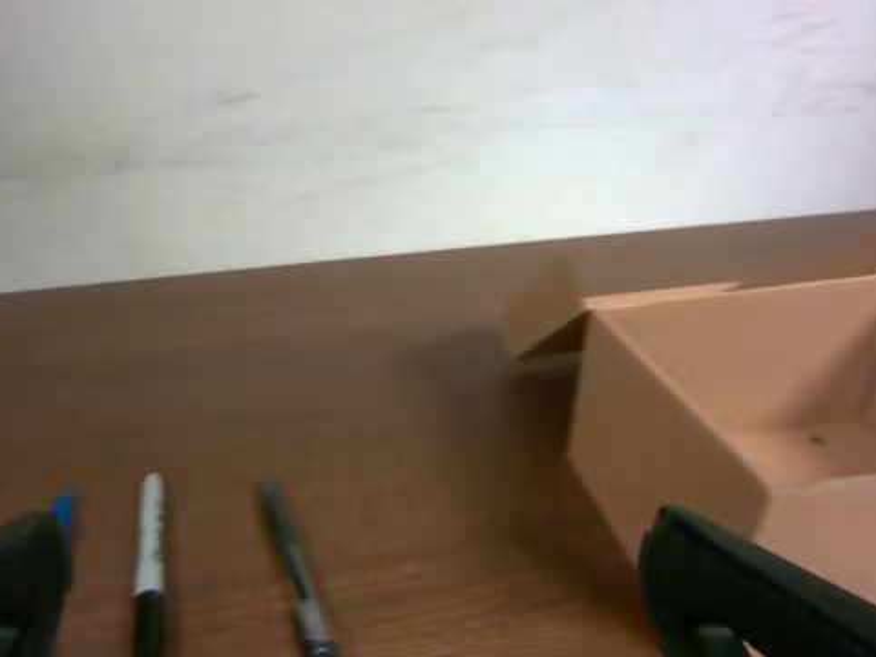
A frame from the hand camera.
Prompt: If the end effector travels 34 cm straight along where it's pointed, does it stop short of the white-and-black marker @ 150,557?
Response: No.

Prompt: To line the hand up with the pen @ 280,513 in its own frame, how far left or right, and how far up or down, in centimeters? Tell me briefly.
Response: Shift 4.5 cm to the left and 15.8 cm down.

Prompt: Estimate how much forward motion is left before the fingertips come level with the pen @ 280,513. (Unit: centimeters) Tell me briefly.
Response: I'd say 17.3 cm.

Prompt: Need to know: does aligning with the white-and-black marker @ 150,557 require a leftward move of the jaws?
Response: Yes.

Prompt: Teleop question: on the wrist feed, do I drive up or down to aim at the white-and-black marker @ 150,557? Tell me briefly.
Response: Go down.

